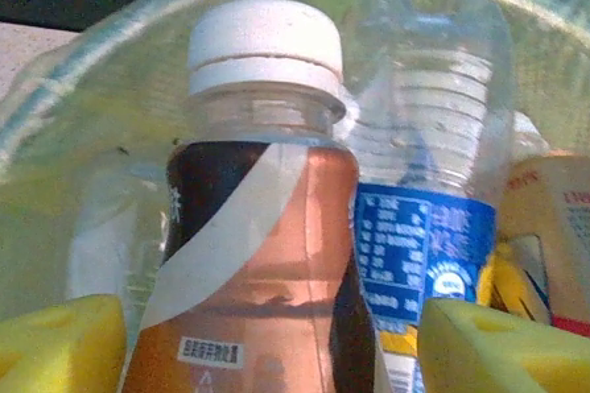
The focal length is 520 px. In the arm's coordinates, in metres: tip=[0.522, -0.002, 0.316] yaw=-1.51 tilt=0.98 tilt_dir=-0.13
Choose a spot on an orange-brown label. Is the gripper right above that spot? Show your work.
Orange-brown label: at (264, 319)
Spot straight below the gripper: (270, 322)
Offset right in the image: about -0.004 m
Offset up in the image: about -0.001 m
Image right, in the arm's axes = (cos(yaw), sin(yaw)) = (cos(-1.51), sin(-1.51)) = (0.061, -0.998)
Image up, in the arm's axes = (-sin(yaw), cos(yaw)) = (0.998, 0.061)
Move = offset right * image right + offset up * image up = -0.004 * (0.061, -0.998) + (-0.001) * (0.998, 0.061) = (-0.001, 0.004) m
Goal = tip + move = (0.522, -0.002) + (-0.001, 0.004) = (0.521, 0.002) m
Distance to move = sqrt((-0.001)^2 + 0.004^2) = 0.004 m
Lined up (within 0.02 m)? 0.004 < 0.02, so yes
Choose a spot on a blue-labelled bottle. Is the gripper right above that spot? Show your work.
Blue-labelled bottle: at (423, 245)
Spot straight below the gripper: (270, 322)
Offset right in the image: about 0.044 m
Offset up in the image: about 0.022 m
Image right, in the arm's axes = (cos(yaw), sin(yaw)) = (cos(-1.51), sin(-1.51)) = (0.061, -0.998)
Image up, in the arm's axes = (-sin(yaw), cos(yaw)) = (0.998, 0.061)
Move = offset right * image right + offset up * image up = 0.044 * (0.061, -0.998) + 0.022 * (0.998, 0.061) = (0.025, -0.043) m
Goal = tip + move = (0.522, -0.002) + (0.025, -0.043) = (0.547, -0.045) m
Distance to move = sqrt(0.025^2 + (-0.043)^2) = 0.050 m
Lined up (within 0.02 m)? 0.050 >= 0.02, so no
